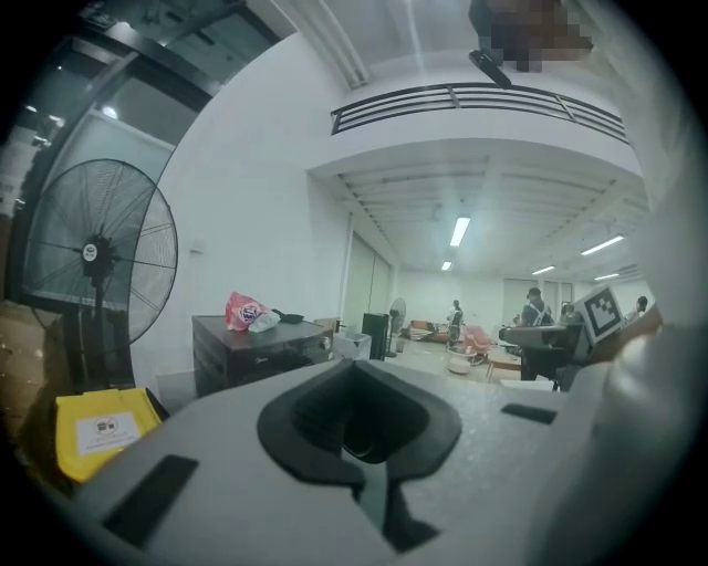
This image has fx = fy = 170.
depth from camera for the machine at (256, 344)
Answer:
It's roughly 0.520 m from the lens.
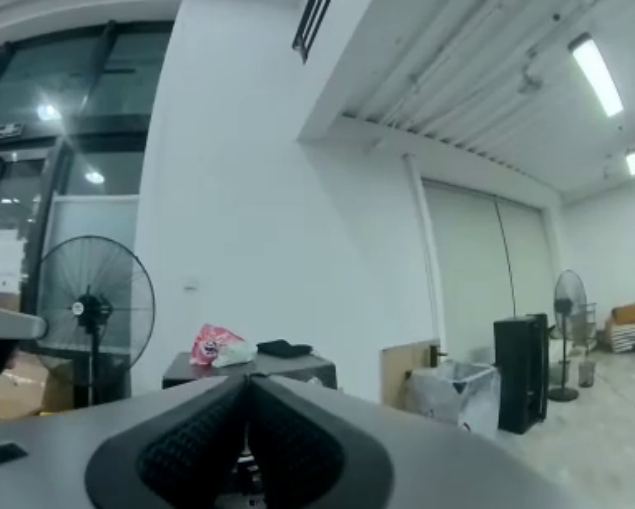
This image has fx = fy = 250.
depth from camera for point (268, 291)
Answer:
It's roughly 1.666 m from the lens.
